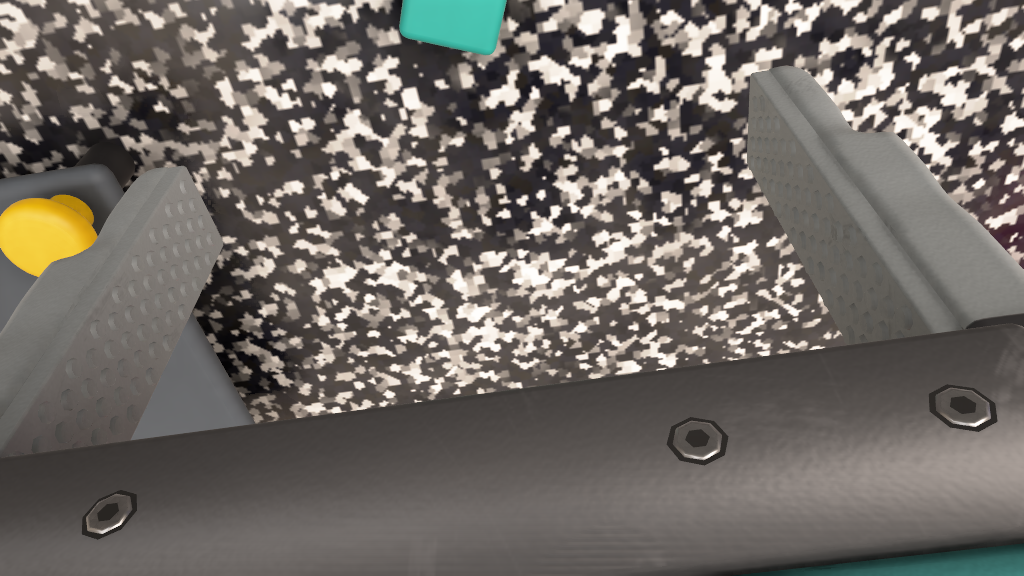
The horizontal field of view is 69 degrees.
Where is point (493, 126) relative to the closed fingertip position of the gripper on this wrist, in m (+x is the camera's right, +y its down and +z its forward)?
(0.002, -0.032, 0.112)

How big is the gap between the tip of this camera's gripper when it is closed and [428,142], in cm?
12.1

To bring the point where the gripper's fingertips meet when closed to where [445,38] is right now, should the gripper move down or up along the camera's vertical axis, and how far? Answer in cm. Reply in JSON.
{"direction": "up", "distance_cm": 5.0}

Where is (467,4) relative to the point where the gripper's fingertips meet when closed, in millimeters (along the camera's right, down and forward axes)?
(-4, -58, 68)

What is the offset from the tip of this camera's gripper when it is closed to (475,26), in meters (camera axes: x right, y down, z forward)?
(-0.002, -0.053, 0.072)

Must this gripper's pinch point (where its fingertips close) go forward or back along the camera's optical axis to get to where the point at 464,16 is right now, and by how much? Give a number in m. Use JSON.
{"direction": "forward", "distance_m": 0.070}

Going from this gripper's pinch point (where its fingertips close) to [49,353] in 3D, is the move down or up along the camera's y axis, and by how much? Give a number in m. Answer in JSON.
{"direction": "down", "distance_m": 0.035}

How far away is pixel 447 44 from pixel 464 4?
0.013 meters

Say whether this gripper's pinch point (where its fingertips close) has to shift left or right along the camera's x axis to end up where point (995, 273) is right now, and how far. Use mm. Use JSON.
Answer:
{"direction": "right", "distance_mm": 65}

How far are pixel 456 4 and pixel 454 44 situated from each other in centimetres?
1.2

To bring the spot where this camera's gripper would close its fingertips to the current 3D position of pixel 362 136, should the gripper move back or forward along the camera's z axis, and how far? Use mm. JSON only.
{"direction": "forward", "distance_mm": 113}

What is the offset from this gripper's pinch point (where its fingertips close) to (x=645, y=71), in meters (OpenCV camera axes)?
(0.054, -0.048, 0.101)

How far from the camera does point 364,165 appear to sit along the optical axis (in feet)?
0.889

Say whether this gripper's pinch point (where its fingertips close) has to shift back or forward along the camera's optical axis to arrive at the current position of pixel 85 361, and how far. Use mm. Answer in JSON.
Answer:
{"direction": "back", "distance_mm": 40}

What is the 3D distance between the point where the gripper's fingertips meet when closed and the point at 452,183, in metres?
0.128

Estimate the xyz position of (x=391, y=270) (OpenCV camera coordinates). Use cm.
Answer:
(-4.9, -0.7, 30.1)

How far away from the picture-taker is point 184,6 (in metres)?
0.234

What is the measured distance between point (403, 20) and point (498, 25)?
0.028 metres

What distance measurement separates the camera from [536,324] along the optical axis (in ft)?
1.055

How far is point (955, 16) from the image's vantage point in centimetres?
24.3
